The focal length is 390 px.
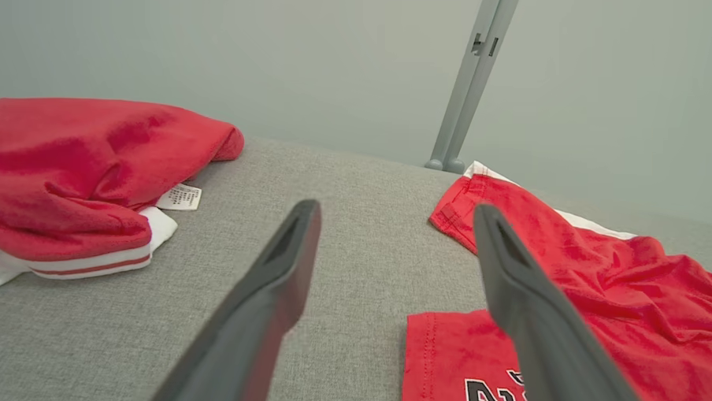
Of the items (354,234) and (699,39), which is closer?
(354,234)

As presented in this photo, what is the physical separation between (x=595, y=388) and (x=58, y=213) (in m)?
0.240

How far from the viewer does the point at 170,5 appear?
0.612 metres

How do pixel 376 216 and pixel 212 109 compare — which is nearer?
pixel 376 216

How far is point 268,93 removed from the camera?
69.5 cm

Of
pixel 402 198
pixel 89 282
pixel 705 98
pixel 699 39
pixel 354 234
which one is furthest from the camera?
pixel 705 98

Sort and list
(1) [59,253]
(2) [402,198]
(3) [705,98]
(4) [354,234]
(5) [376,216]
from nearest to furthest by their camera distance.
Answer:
(1) [59,253], (4) [354,234], (5) [376,216], (2) [402,198], (3) [705,98]

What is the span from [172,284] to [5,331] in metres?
0.079

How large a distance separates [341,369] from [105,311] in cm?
13.3

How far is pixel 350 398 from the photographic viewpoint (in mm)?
203

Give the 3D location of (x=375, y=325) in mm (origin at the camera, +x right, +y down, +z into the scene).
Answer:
(12, 78, 242)

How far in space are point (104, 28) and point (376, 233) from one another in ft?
1.975

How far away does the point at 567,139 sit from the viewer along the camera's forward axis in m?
0.781

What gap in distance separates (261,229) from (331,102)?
1.515 feet

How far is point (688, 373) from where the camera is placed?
9.05 inches

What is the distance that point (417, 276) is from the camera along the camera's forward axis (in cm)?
28.4

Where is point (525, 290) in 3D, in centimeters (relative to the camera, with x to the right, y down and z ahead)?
(3.4, 1.8, 7.4)

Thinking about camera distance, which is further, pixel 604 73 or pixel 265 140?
pixel 604 73

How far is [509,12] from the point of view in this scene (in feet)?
2.112

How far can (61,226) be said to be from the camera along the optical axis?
0.677 feet

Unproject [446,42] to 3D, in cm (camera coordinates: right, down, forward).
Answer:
(15.9, -27.7, 65.6)

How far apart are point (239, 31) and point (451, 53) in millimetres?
361

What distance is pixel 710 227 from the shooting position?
20.58 inches
